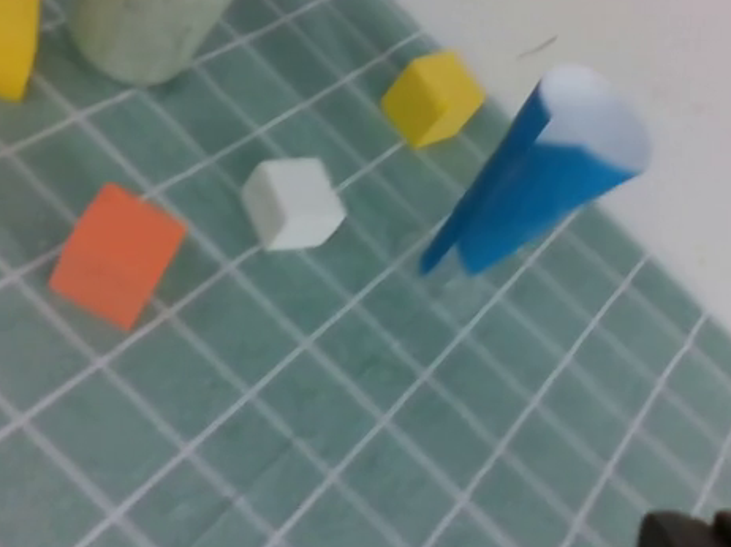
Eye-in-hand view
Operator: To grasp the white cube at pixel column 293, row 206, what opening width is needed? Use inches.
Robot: I'd put it at 1.6in.
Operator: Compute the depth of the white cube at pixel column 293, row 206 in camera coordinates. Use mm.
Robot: About 436mm.
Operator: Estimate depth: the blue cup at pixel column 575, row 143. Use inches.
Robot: Close to 15.1in.
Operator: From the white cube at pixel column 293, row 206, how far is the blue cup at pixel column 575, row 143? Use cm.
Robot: roughly 12.7cm
